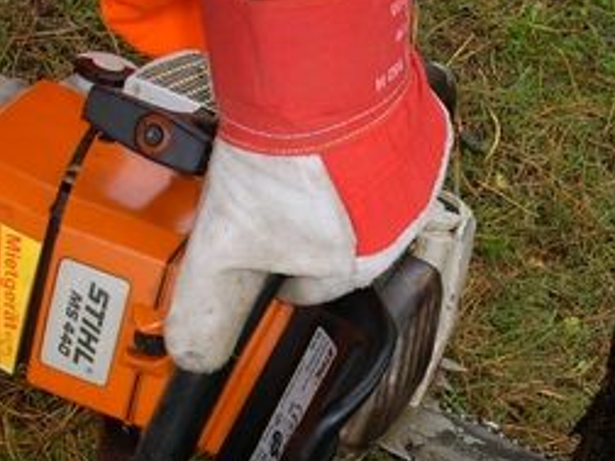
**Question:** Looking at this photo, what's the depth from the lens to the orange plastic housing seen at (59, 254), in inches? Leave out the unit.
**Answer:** 45.7

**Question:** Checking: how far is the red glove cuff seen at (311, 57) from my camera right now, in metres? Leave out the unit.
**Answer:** 1.016

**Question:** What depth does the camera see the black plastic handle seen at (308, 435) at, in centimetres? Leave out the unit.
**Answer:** 105.9

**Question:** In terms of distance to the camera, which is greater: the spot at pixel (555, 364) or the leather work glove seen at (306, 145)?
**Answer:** spot at pixel (555, 364)

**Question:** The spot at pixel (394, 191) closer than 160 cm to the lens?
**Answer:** Yes.

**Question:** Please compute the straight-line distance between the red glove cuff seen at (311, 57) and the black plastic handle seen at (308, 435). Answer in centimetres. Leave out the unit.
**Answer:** 18.9

